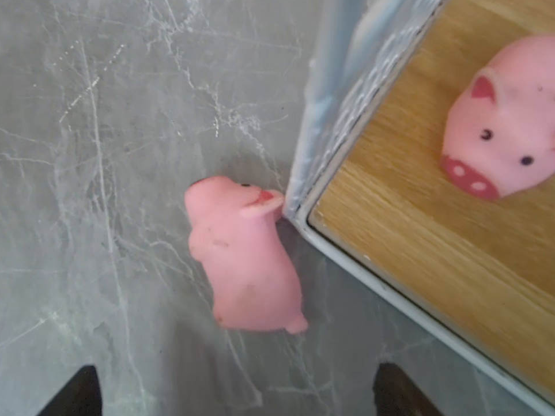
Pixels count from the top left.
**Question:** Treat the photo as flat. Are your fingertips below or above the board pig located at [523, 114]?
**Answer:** Below

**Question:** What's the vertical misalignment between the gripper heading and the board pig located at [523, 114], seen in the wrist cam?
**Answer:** 2.1 inches up

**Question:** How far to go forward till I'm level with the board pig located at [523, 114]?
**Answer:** 1.3 inches

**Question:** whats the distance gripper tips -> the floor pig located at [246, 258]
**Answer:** 1.1 inches

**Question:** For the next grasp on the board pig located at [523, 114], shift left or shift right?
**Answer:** Right

